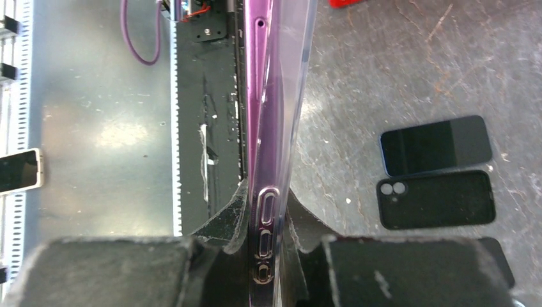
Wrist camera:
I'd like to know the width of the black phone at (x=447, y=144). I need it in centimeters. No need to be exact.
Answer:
About 7cm, judging by the image.
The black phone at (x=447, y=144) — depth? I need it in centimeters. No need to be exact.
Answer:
It's 40cm away.
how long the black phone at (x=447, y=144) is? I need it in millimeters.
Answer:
Looks like 148mm.
